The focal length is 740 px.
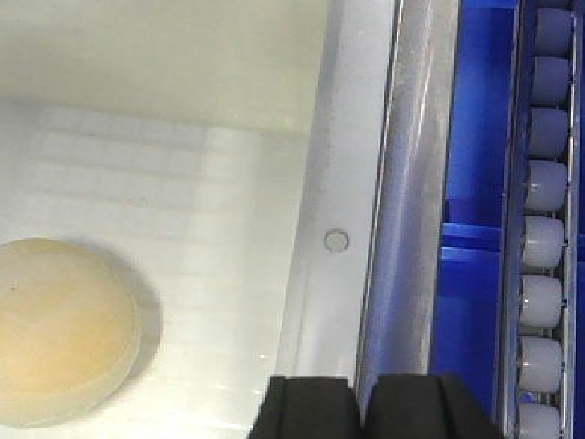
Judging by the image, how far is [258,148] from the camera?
1.363 ft

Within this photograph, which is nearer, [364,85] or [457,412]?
[457,412]

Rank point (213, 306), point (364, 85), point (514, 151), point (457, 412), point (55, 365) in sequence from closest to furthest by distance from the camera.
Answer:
point (457, 412)
point (364, 85)
point (55, 365)
point (213, 306)
point (514, 151)

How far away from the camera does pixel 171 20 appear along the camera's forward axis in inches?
13.75

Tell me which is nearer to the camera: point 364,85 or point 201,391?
point 364,85

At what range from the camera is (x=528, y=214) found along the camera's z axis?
0.439 m

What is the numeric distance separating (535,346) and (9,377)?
261 millimetres

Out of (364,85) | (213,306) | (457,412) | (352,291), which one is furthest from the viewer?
(213,306)

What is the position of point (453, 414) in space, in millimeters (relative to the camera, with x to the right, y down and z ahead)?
(22, 26, 99)

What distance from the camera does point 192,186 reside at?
413 millimetres

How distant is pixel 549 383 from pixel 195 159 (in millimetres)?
228

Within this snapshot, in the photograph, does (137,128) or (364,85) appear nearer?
(364,85)

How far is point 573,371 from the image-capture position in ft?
1.298

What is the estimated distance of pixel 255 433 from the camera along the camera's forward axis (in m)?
0.100

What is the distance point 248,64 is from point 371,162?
0.183 metres

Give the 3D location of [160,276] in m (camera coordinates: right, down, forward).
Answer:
(-0.068, 0.030, 0.398)

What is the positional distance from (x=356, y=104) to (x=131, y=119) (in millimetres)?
245

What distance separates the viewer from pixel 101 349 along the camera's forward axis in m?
0.356

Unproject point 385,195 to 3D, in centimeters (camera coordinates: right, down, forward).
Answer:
(2.6, -0.7, 21.1)

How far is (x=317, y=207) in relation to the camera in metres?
0.189

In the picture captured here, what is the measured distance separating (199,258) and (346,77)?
0.209 metres

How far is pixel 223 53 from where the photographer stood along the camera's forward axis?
362 millimetres

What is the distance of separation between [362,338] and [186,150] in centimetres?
25.7
